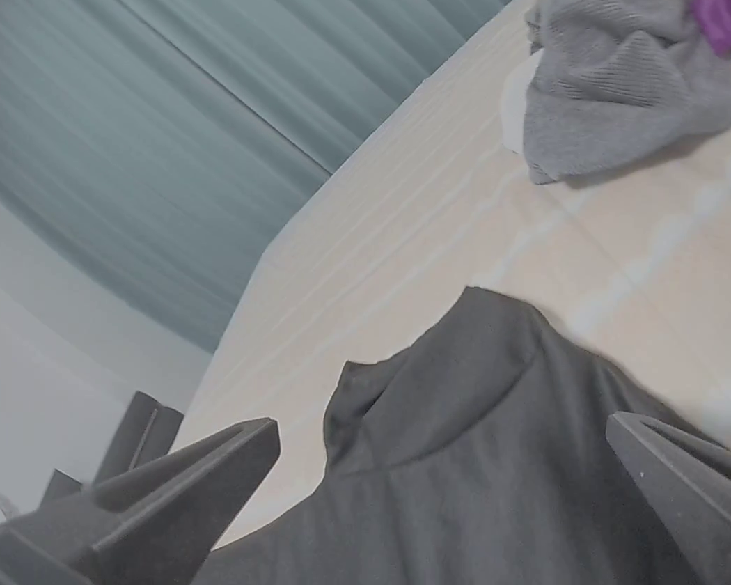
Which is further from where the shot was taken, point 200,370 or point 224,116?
point 200,370

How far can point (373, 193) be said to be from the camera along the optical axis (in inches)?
23.74

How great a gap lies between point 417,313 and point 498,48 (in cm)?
55.9

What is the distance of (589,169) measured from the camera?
6.96 inches

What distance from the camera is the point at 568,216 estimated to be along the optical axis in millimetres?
199

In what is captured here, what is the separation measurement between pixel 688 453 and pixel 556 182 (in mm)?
214

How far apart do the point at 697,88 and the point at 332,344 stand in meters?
0.377

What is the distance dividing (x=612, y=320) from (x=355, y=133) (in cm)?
144.0

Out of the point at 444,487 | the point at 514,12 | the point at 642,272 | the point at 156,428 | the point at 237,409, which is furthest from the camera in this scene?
the point at 156,428

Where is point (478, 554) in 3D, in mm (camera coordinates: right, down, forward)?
(44, 116, 135)

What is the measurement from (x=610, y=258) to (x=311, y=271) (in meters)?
0.520

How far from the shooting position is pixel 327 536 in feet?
0.719

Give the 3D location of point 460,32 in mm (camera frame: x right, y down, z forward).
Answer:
(325, -968, 1096)

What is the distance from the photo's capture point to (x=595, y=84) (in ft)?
0.531

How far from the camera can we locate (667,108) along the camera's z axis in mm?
134

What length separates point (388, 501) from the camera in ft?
0.643

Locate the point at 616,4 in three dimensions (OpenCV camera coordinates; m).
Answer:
(0.143, -0.169, 0.136)

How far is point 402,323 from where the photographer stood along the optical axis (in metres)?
0.296

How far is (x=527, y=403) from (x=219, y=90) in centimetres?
165.0

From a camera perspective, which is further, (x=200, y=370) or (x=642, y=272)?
(x=200, y=370)

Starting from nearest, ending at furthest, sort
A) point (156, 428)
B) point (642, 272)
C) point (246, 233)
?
point (642, 272) → point (246, 233) → point (156, 428)

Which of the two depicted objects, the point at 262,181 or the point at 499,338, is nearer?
the point at 499,338

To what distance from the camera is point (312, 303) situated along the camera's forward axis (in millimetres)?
517
